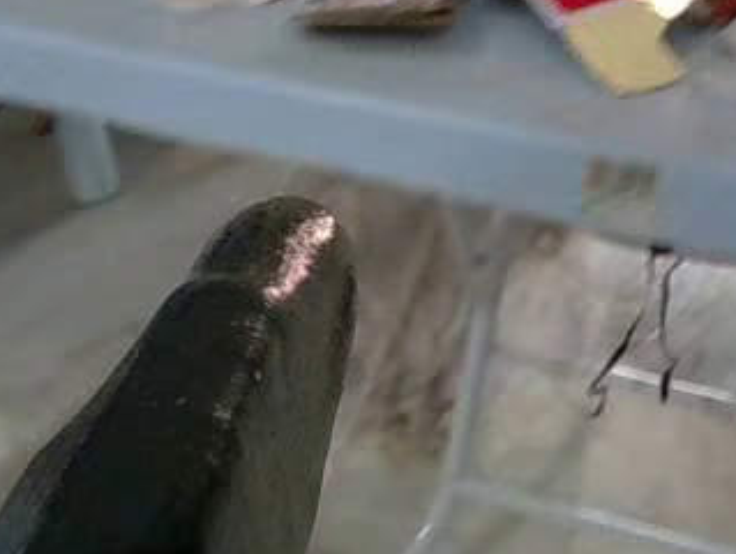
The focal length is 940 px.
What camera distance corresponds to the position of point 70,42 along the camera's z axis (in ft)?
1.51

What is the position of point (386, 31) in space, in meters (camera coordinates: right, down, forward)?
(0.009, -0.123, 0.465)

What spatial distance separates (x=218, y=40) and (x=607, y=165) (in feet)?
0.66

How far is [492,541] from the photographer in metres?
1.08

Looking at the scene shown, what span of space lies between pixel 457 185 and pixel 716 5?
17.8cm

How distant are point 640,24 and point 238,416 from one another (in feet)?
1.35

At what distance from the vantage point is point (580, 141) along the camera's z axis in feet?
1.20

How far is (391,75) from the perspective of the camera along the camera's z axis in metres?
0.42

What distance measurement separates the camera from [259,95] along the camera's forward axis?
421 mm

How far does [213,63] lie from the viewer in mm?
434

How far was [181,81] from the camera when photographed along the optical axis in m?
0.44

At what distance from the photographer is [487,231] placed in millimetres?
885

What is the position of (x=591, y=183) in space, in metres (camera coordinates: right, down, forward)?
(0.090, -0.037, 0.369)

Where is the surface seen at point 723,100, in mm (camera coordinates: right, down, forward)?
(158, -78, 398)

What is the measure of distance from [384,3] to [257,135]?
0.352ft

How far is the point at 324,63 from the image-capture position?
1.422ft
